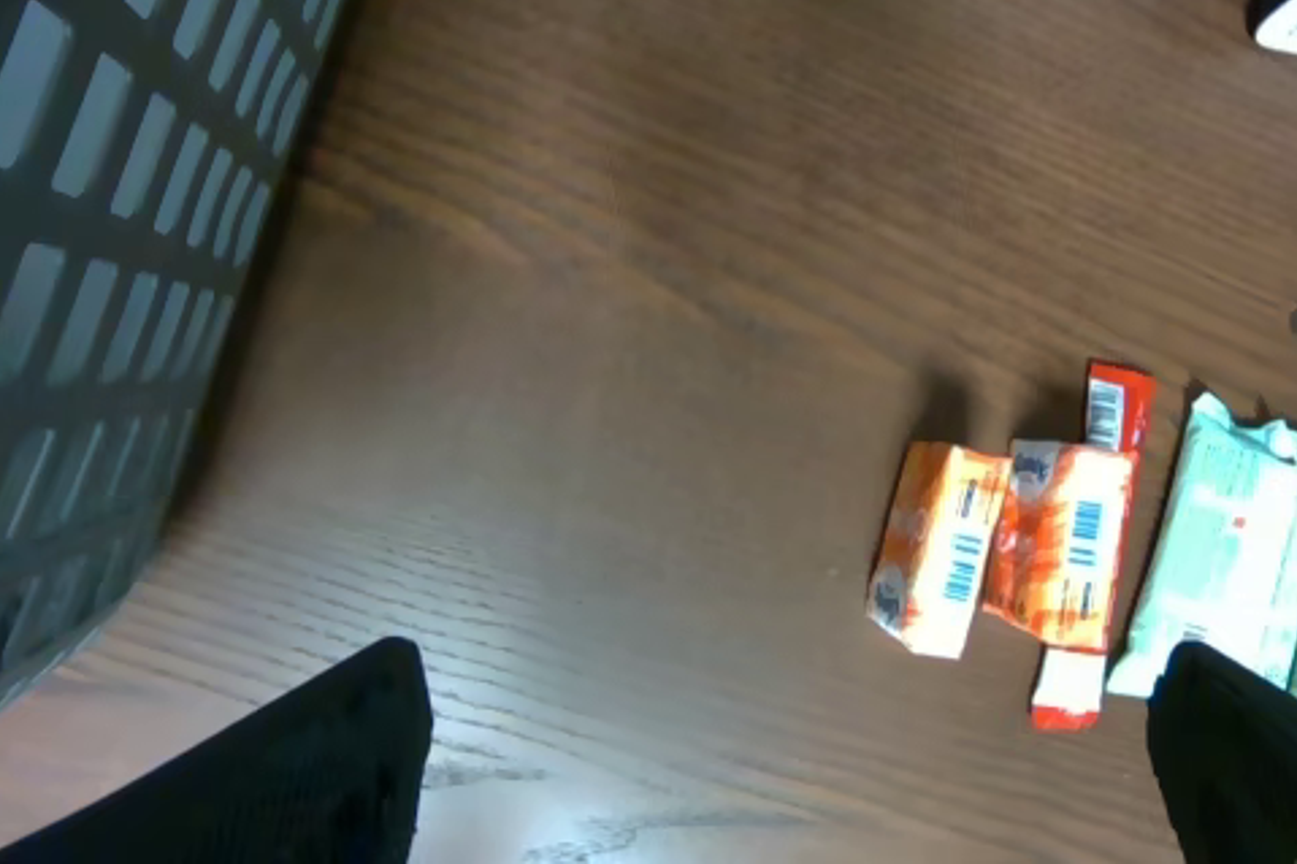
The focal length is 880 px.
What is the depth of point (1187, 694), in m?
0.09
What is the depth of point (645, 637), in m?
0.34
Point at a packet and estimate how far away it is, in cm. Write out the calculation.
Pixel: (924, 583)
Opposite edges: (908, 648), (962, 447)
Apparent span = sqrt((962 - 908)^2 + (648 - 447)^2) = 208 px
Actual span ≈ 7.4 cm
Distance = focal length * actual span / apparent span = 880 * 7.4 / 208 = 31.3 cm
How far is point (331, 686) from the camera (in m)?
0.08
